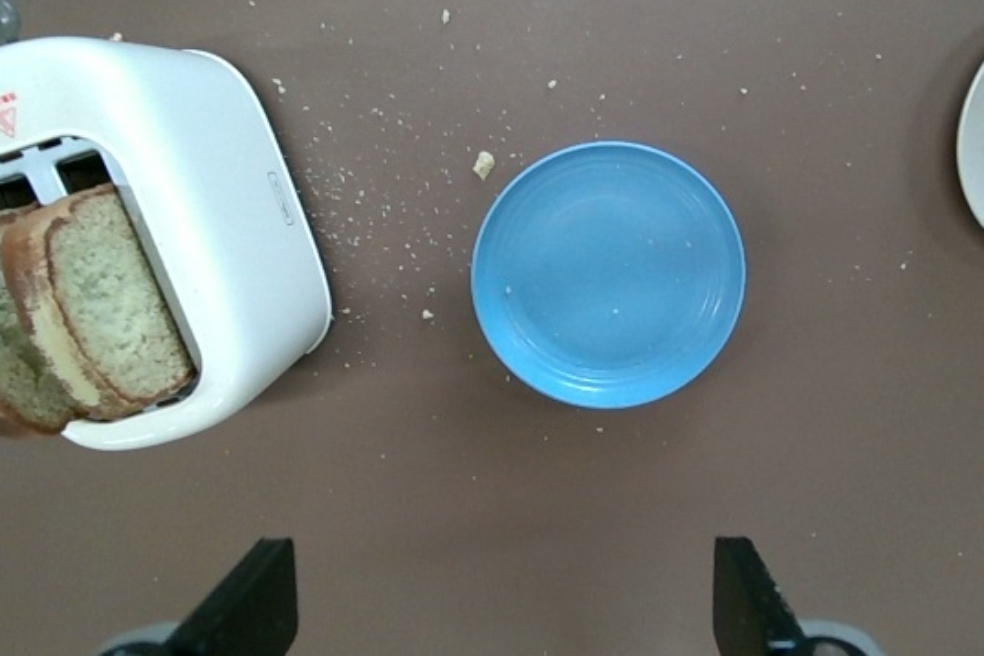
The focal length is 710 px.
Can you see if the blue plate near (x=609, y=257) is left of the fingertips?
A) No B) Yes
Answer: A
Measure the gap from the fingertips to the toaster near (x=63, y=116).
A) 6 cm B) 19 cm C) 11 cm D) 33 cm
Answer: D
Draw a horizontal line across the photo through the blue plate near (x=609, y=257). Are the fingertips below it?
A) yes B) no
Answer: A
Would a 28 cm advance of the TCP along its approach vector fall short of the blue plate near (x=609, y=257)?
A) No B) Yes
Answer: B
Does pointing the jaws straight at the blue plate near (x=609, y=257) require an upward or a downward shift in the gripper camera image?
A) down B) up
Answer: B
